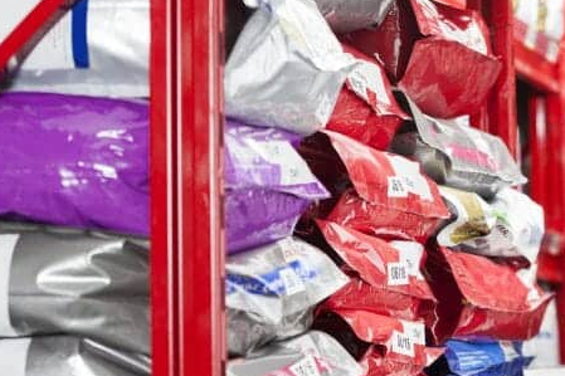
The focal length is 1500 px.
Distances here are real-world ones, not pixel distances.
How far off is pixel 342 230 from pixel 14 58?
0.71 meters

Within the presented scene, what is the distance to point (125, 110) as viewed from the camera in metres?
2.23

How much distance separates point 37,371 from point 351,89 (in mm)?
852

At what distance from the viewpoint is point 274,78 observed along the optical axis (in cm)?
233

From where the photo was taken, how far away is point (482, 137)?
331cm

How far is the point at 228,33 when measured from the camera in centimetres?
243

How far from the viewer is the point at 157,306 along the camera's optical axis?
212cm

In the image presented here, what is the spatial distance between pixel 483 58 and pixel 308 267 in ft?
3.17

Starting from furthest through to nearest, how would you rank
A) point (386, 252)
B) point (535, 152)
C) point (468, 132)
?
point (535, 152) > point (468, 132) > point (386, 252)

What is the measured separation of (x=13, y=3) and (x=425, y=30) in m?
1.04

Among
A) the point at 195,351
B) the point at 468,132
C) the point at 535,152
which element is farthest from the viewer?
the point at 535,152

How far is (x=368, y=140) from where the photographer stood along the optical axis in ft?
9.36

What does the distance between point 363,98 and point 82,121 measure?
693 millimetres

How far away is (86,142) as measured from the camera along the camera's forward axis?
219 centimetres

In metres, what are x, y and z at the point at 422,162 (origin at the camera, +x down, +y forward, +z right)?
(-0.05, 3.07, 0.29)

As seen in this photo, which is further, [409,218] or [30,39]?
[409,218]

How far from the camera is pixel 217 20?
85.2 inches

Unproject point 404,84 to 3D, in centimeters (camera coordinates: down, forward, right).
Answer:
(-21, 307, 25)

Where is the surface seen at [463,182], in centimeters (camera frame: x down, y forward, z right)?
(-1, 316, 38)

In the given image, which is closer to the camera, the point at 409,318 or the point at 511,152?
the point at 409,318

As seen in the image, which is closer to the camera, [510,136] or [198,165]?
[198,165]

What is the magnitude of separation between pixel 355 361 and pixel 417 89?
2.42 feet

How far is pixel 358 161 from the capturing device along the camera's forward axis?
2.64m
